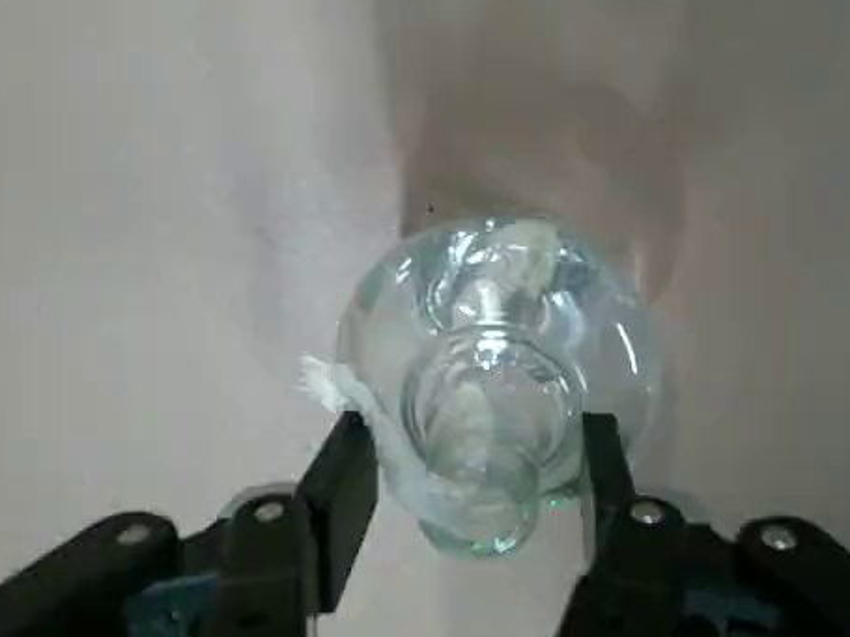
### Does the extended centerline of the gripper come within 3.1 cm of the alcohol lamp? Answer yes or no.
yes

